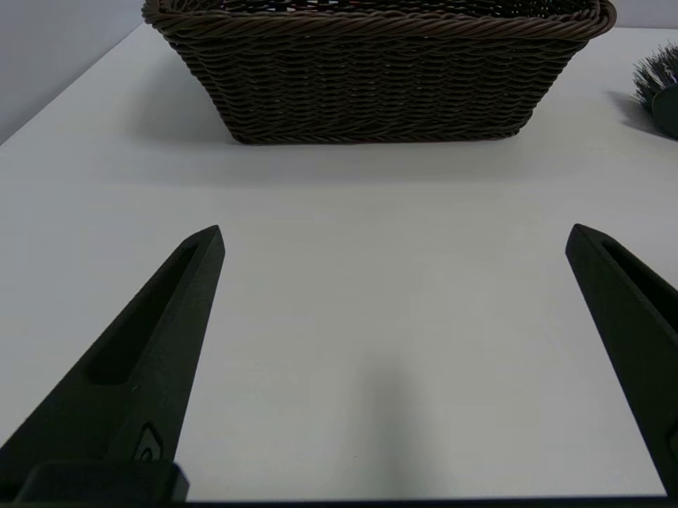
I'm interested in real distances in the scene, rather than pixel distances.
Q1. What is the direct line distance between the spot at pixel column 123, row 116 and the spot at pixel column 549, row 123? Don't use digits.
A1. three hundred seventy-three millimetres

Q2. Need depth of the spot at pixel column 243, row 209 from the camera. Don't use digits.
A2. three hundred four millimetres

Q3. Is the distance from the camera to the spot at pixel column 38, row 288 greater than the distance to the spot at pixel column 109, row 149?
A3. no

Q4. Distance of the spot at pixel column 243, row 209 relative to the spot at pixel column 38, row 288? Don't use digits.
A4. one hundred twenty-two millimetres

Q5. Which is nearer to the camera, would you say: the spot at pixel column 123, row 116 or the spot at pixel column 385, row 382?
A5. the spot at pixel column 385, row 382

